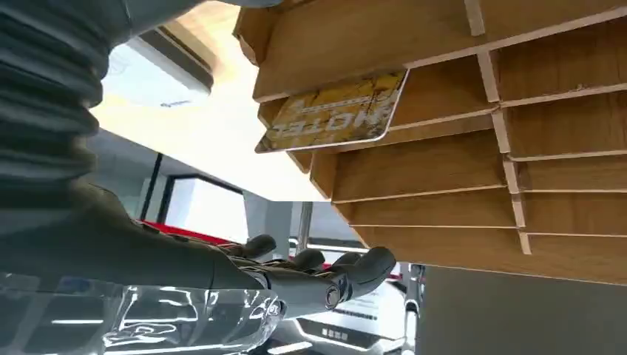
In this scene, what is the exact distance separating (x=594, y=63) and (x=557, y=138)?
29 mm

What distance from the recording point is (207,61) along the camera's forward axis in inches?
10.57

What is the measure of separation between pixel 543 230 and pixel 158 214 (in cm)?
433.4

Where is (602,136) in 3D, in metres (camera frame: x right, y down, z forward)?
(0.106, -0.016, 0.116)

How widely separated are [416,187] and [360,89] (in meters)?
0.074

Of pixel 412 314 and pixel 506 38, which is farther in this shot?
pixel 412 314

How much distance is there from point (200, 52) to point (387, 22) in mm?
183

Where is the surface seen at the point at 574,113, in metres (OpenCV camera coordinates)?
(0.102, -0.026, 0.124)

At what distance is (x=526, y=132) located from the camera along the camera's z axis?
0.131 metres

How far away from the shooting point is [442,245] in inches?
8.30

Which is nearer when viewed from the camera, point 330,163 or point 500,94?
point 500,94

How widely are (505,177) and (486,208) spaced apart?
0.033 meters

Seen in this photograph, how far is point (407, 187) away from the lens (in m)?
0.177

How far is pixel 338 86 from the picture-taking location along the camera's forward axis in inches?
5.19

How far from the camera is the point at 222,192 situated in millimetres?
3928

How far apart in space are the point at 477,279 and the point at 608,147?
217mm

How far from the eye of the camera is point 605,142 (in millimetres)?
115

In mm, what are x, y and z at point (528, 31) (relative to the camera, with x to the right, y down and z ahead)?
(64, -45, 95)

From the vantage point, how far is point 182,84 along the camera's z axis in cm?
25.5

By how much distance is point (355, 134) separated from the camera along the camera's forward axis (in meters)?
0.104

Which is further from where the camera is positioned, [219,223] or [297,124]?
[219,223]

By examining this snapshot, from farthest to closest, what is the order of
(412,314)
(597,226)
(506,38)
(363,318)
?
(363,318) > (412,314) > (597,226) > (506,38)

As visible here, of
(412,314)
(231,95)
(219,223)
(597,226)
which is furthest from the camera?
(219,223)
